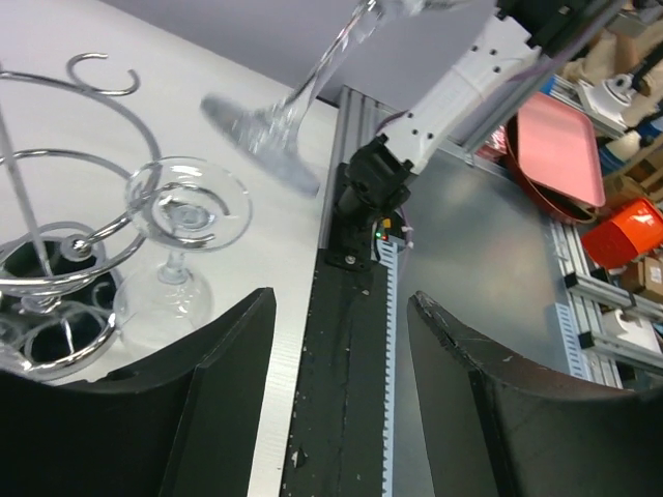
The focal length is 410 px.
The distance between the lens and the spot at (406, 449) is forty-eight centimetres.
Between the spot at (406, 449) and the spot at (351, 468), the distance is eight centimetres.
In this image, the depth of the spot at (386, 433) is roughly forty-eight centimetres.
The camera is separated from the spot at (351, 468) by forty-five centimetres.
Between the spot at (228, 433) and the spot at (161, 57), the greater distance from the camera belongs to the spot at (161, 57).
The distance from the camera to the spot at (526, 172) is eighty-six centimetres.
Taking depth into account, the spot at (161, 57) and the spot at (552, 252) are eighty-one centimetres apart.
